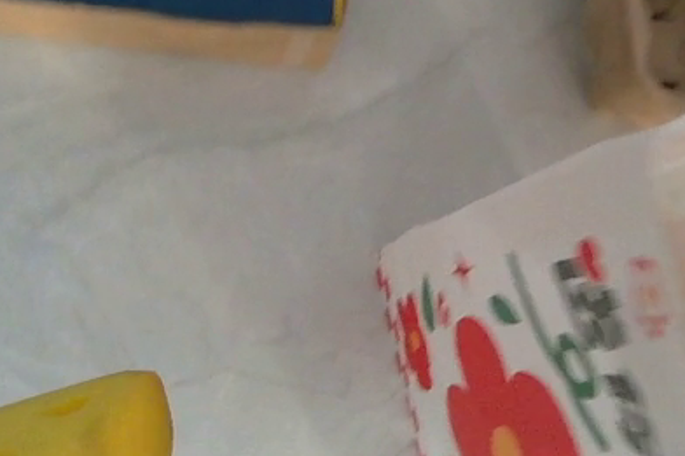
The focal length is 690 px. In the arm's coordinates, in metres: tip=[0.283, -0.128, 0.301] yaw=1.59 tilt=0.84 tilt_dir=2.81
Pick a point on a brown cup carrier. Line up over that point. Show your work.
Brown cup carrier: at (682, 21)
Where the gripper would land: (239, 387)
Error right in the image: about 0.252 m
Error up in the image: about 0.219 m
Image right, in the arm's axes = (cos(yaw), sin(yaw)) = (cos(1.59), sin(1.59)) = (-0.019, 1.000)
Image up, in the arm's axes = (-sin(yaw), cos(yaw)) = (-1.000, -0.019)
Move = error right * image right + error up * image up = 0.252 * (-0.019, 1.000) + 0.219 * (-1.000, -0.019) = (-0.224, 0.248) m
Goal = tip + move = (0.283, -0.128) + (-0.224, 0.248) = (0.059, 0.120) m
Distance to move = sqrt((-0.224)^2 + 0.248^2) = 0.334 m
Already lined up (within 0.02 m)? 0.334 >= 0.02, so no
